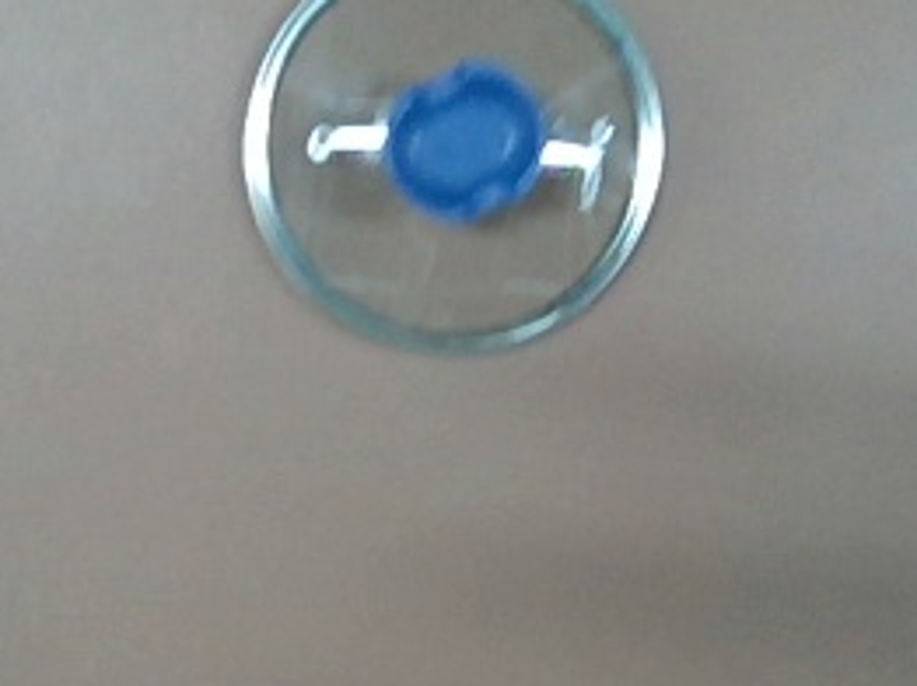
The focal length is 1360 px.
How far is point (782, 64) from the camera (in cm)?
56.9
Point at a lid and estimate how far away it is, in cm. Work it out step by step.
Location: (456, 110)
Endpoints: (266, 240), (642, 52)
Span in the image = √((642 − 266)² + (240 − 52)²) = 420 px
True span ≈ 17.6 cm
Depth = focal length × true span ÷ span in the image = 1360 × 17.6 ÷ 420 = 57.0 cm
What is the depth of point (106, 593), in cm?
59.5
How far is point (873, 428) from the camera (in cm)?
59.2
